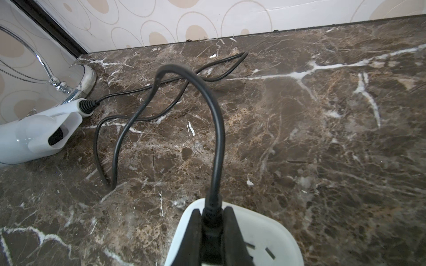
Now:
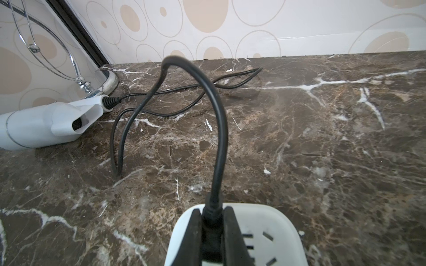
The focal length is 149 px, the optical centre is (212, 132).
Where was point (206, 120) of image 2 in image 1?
[188, 122]
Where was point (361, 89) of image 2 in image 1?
[359, 75]
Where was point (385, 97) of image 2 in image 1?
[386, 85]
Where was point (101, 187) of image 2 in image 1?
[89, 203]
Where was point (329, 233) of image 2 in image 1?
[309, 251]
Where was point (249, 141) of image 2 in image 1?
[233, 147]
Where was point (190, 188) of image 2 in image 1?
[173, 203]
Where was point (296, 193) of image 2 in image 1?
[278, 208]
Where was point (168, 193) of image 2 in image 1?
[153, 209]
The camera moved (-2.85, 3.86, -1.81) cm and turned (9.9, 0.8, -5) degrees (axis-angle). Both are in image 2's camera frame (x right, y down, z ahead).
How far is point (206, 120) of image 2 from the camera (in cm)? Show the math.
In image 1: (188, 122)
Lens distortion: small
Corrected for the turn = (188, 122) rotated by (-9.9, -0.8, 5) degrees = (186, 146)
Shift in y = 146 - 120 = 26 px
Pixels from centre = 146 - 132 = 14 px
Depth = (focal length * move down - pixels from centre * move ahead) / shift = (149 * 3.86 - 14 * (-1.81)) / 26 = (575.14 - (-25.34)) / 26 = 600.48 / 26 = 23.1 cm
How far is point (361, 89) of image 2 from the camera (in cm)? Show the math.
In image 1: (359, 75)
Lens distortion: small
Corrected for the turn = (359, 75) rotated by (-9.9, -0.8, 5) degrees = (352, 115)
Shift in y = 115 - 89 = 26 px
Pixels from centre = 115 - 132 = -17 px
Depth = (focal length * move down - pixels from centre * move ahead) / shift = (149 * 3.86 - (-17) * (-1.81)) / 26 = (575.14 - 30.77) / 26 = 544.37 / 26 = 20.9 cm
